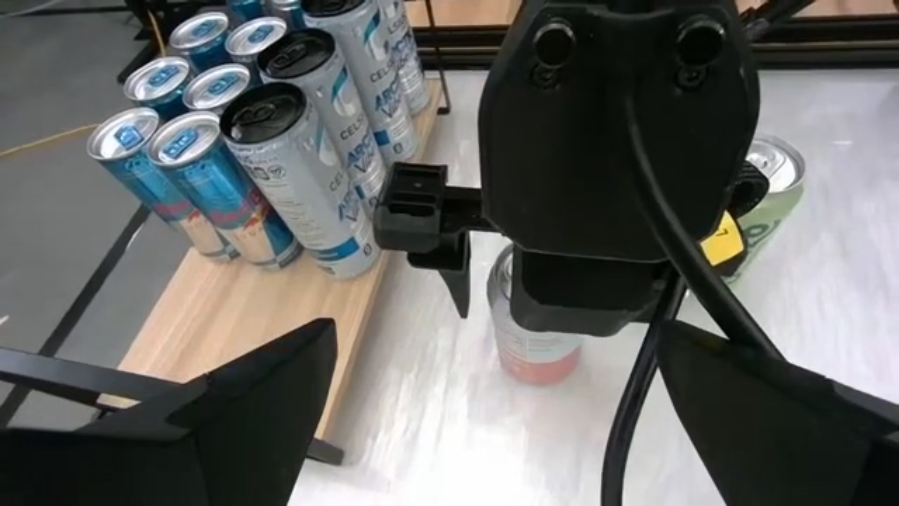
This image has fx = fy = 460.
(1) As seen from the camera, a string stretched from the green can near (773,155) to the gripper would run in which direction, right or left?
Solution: left
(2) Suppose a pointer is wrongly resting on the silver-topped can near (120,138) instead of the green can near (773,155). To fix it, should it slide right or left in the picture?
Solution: right
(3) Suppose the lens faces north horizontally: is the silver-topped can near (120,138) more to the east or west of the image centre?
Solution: west
